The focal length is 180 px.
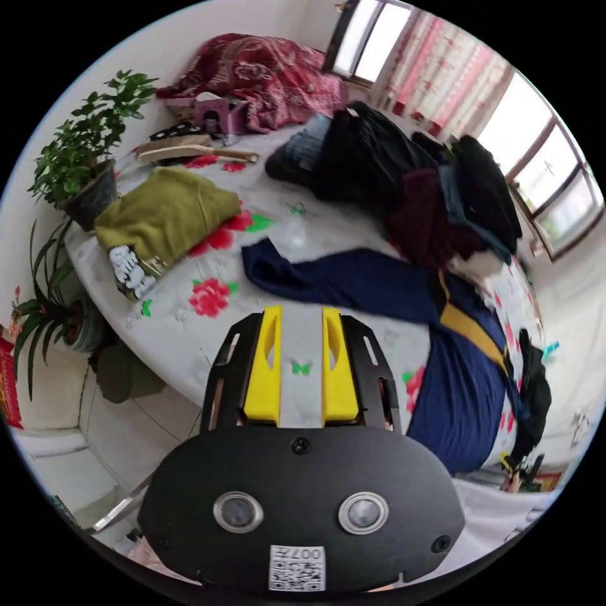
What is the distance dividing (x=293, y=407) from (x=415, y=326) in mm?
430

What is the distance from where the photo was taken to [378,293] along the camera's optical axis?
0.514 metres

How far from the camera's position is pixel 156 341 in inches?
14.58

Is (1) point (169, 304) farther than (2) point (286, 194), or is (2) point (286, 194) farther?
(2) point (286, 194)

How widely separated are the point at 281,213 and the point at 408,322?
54.9 centimetres

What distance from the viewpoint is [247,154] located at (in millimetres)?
595

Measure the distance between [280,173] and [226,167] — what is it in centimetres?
28.6

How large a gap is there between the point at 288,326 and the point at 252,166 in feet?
2.364

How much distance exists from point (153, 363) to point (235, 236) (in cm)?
43.8

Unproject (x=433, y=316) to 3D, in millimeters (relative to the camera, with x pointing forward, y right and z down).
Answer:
(516, 438, 27)

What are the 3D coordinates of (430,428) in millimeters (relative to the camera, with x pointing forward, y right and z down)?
(385, 378, 365)

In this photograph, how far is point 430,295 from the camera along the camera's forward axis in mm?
555

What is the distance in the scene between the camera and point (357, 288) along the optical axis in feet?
1.659

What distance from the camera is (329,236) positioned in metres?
0.556

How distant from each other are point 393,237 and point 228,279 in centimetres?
56.2

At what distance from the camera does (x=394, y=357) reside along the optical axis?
0.456 m

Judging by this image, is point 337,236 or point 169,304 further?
point 337,236

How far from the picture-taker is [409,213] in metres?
0.499

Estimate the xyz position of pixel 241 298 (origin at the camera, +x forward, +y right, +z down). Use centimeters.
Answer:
(44.8, -16.7, -2.6)

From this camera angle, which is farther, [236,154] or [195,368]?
[236,154]

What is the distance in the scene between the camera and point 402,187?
452 mm
